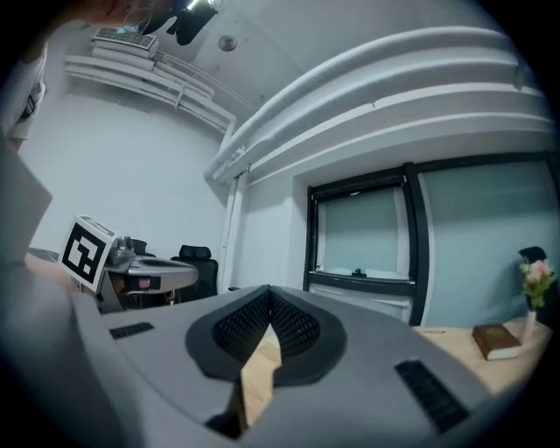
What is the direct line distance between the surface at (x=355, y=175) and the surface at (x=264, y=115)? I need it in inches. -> 34.9 inches
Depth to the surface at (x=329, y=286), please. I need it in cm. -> 102.6 centimetres
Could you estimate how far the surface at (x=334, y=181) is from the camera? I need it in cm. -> 118.7 centimetres
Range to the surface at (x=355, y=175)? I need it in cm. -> 104.0 centimetres
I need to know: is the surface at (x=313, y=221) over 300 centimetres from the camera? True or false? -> false
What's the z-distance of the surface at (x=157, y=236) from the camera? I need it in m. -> 1.161 metres
